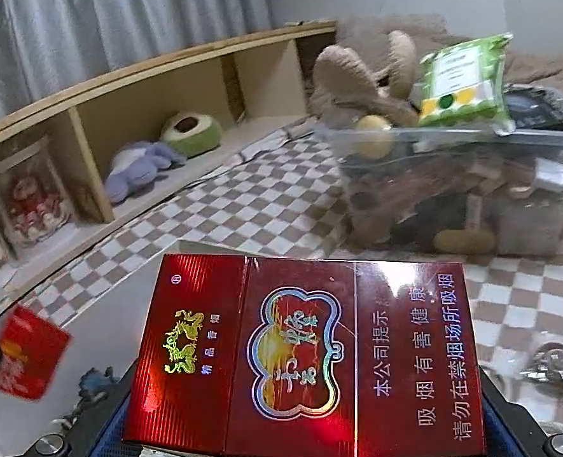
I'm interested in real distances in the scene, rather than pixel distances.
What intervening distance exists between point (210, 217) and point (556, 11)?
113.0 centimetres

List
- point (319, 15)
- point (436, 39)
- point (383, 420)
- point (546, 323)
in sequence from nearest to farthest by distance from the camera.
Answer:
point (383, 420) < point (546, 323) < point (436, 39) < point (319, 15)

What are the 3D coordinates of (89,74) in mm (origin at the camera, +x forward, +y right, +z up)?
(934, -532, 430)

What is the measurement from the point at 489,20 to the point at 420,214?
88.9 cm

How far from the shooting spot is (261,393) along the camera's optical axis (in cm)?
8.5

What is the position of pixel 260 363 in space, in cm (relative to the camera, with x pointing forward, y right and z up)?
(8.9, -0.5, -3.2)

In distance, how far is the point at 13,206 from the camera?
2.261ft

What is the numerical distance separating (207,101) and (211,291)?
1196 millimetres

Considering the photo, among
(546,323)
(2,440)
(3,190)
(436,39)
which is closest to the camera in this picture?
(2,440)

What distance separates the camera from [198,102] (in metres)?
1.17

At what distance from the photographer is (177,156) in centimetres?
94.3

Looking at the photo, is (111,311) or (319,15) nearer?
(111,311)

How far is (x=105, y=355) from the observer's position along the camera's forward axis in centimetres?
37.4

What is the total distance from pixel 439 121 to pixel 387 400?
0.43 meters

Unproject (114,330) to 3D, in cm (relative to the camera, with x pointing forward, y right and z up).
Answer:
(38.5, -18.0, -10.6)

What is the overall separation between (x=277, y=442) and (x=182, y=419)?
0.075 ft

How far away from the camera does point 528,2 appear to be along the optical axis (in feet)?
2.83

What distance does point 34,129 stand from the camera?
2.183 feet

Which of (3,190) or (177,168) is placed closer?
(3,190)

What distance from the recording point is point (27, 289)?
61.4 cm

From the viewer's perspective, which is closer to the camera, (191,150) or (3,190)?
(3,190)

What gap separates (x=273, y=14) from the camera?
4.715 feet

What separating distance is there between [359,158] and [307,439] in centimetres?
48.6
